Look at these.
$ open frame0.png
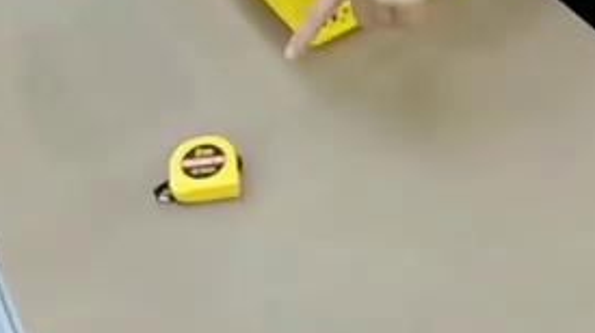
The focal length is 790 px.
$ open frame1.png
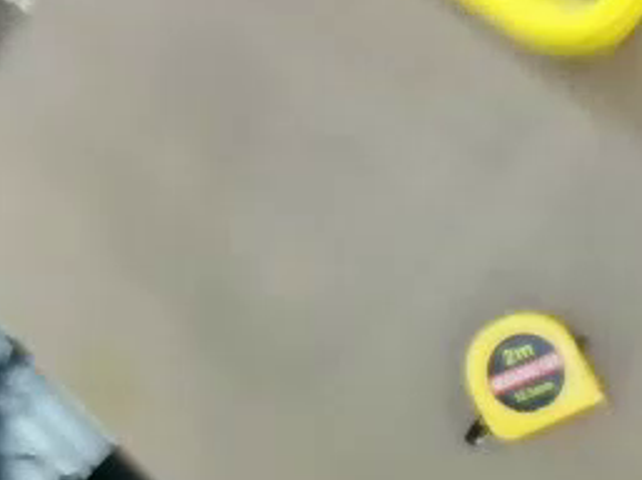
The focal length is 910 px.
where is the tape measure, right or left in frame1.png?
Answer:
Right.
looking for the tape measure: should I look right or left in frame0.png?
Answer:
Left.
